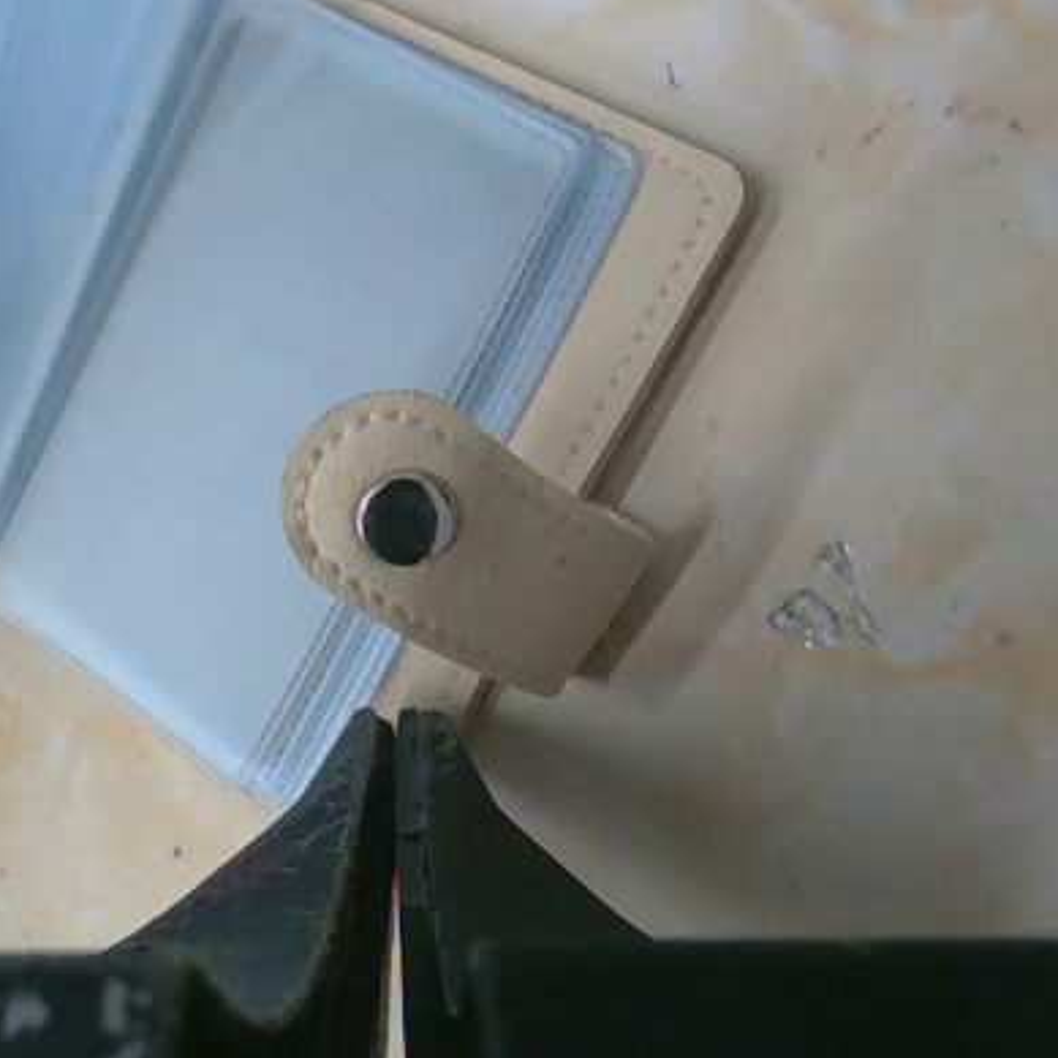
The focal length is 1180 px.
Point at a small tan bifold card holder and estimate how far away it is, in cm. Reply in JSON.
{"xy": [262, 276], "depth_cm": 16.6}
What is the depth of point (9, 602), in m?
0.192
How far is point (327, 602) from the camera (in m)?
0.162
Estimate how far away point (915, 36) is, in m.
0.126
